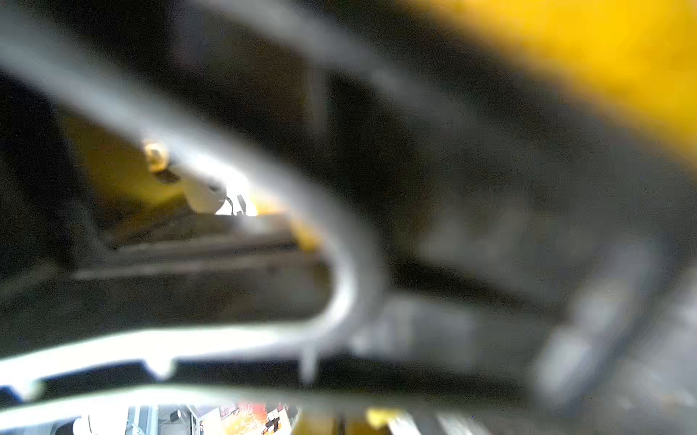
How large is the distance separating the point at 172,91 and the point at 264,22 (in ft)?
0.04

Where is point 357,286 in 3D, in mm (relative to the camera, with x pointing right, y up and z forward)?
(2, -11, 36)

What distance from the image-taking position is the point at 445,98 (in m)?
0.03

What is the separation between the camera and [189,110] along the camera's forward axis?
26 millimetres

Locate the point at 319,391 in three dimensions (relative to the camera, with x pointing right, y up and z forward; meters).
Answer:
(-0.003, -0.024, 0.034)

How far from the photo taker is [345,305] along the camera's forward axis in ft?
0.12

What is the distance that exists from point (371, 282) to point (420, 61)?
2.7 centimetres

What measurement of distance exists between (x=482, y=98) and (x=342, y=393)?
0.127 feet

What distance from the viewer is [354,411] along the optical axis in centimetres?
3.0

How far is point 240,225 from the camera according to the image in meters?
0.03

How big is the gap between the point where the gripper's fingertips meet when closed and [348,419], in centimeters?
4.2

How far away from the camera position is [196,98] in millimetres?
27

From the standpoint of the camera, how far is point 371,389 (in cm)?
3.5

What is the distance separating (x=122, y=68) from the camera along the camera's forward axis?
23mm

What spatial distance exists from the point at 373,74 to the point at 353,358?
1.43 inches

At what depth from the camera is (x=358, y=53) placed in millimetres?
25

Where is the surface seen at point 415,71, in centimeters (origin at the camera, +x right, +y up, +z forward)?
(0.8, 1.4, 2.6)
